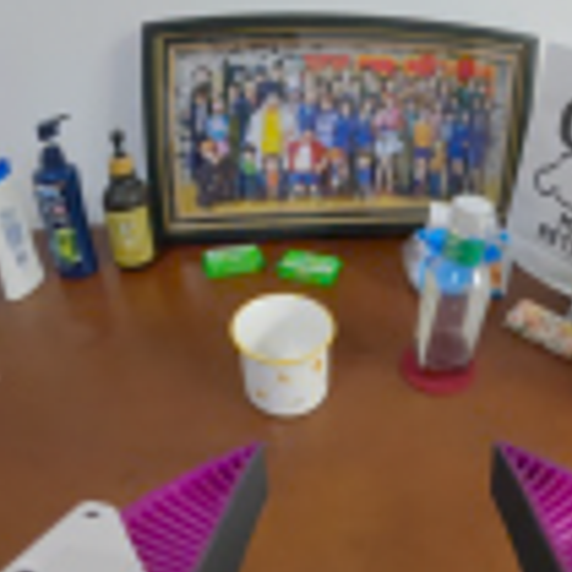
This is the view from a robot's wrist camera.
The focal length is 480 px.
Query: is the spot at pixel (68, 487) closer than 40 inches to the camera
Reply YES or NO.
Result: YES
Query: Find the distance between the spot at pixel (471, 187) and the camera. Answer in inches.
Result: 28.4
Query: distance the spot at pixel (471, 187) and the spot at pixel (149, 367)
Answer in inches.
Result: 21.9
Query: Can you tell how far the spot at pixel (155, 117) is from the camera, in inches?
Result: 25.2
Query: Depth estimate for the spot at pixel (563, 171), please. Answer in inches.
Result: 21.7
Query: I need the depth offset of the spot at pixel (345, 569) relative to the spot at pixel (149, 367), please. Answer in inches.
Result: -7.6
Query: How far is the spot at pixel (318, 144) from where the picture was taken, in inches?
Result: 26.9
